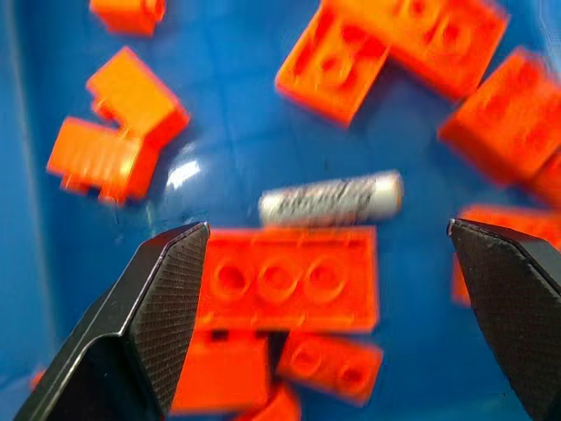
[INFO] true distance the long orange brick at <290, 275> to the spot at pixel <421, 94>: 3.5 inches.
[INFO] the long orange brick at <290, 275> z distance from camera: 4.5 inches.
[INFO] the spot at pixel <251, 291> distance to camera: 4.5 inches.
